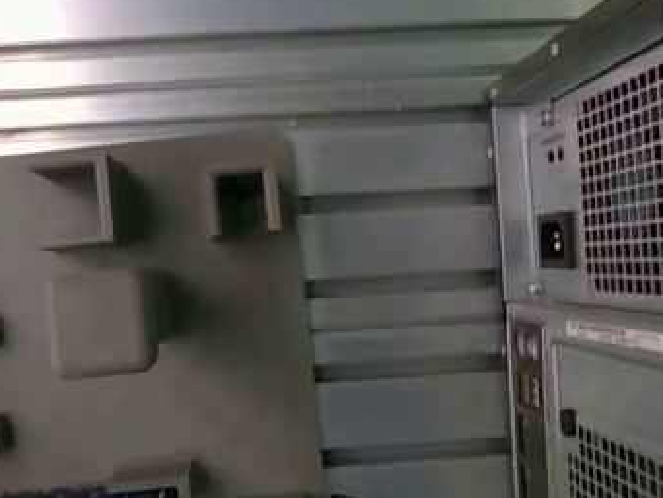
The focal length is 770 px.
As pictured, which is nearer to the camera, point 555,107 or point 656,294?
point 656,294

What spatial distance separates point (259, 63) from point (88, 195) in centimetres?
10.1

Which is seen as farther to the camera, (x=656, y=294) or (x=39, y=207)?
(x=39, y=207)

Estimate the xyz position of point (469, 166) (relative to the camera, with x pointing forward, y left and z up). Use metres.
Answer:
(0.372, -0.065, 0.039)

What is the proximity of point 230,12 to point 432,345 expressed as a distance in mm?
184

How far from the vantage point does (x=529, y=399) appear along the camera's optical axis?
0.339 metres

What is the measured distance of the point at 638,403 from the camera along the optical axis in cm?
24.6

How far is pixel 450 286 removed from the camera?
0.372m

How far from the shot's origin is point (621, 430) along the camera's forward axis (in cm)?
25.8

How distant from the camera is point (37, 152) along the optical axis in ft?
1.122

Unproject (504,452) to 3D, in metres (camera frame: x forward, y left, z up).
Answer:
(0.374, -0.082, -0.096)

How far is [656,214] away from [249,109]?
0.185m

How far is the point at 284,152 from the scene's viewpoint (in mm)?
360

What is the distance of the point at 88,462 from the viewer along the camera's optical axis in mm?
343

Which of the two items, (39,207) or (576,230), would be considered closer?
(576,230)

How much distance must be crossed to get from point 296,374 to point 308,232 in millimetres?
66

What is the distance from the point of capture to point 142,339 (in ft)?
0.696
